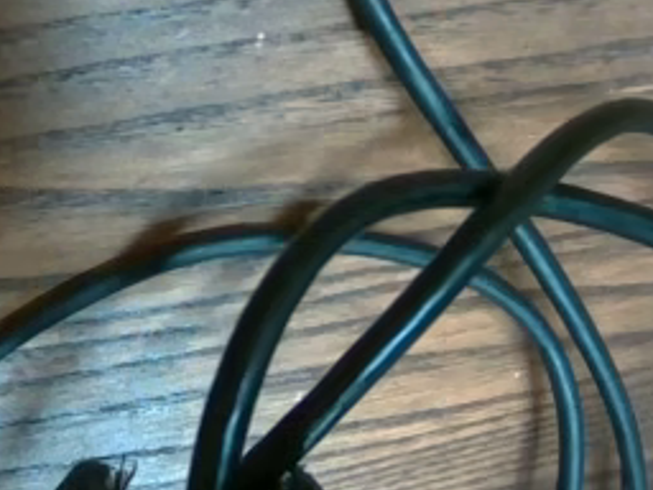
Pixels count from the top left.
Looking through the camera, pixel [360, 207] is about 11.0 centimetres away.
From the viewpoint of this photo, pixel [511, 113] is 13.0 centimetres away.
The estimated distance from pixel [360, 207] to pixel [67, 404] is 5.0 centimetres.
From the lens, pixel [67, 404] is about 11.5 centimetres away.
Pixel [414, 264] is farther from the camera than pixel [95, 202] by 2.2 centimetres.
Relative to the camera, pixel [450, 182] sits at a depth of 11.7 centimetres.
